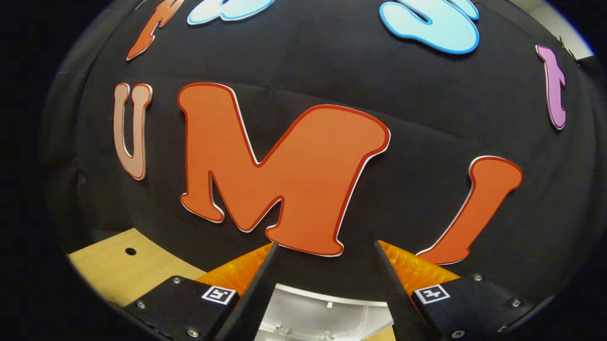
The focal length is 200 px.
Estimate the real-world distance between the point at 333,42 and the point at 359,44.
3.6 centimetres
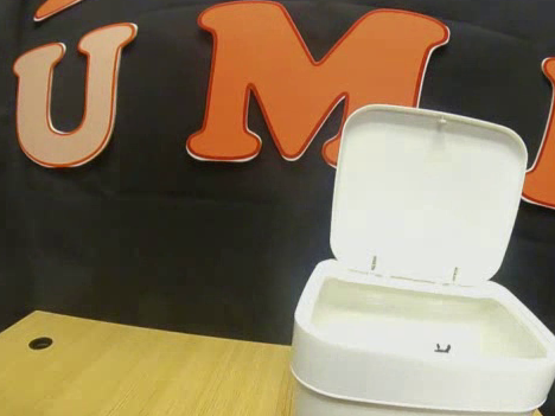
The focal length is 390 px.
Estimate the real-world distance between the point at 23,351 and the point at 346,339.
70.7 centimetres
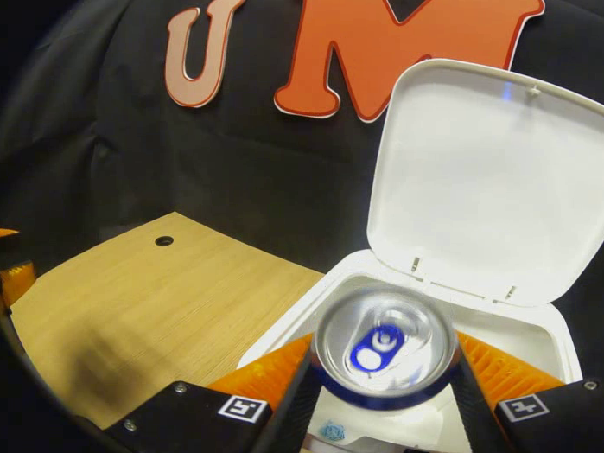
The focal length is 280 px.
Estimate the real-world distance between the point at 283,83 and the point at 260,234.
39.0 centimetres
